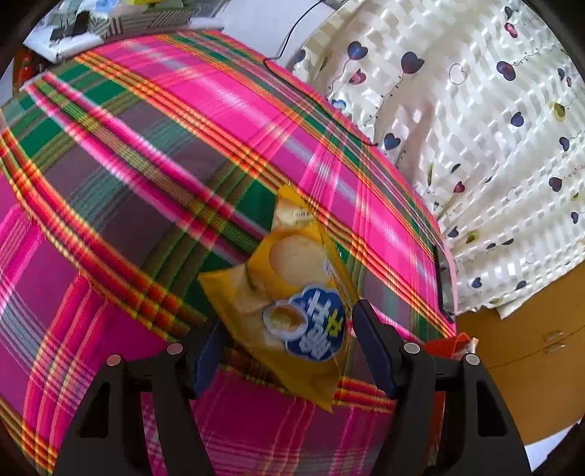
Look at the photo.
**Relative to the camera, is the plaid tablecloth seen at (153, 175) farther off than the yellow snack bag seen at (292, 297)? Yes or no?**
yes

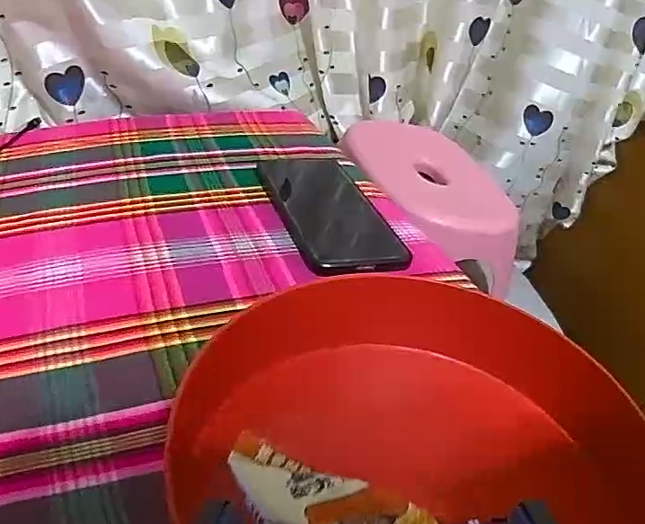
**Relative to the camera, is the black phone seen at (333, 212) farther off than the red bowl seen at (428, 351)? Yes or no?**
yes

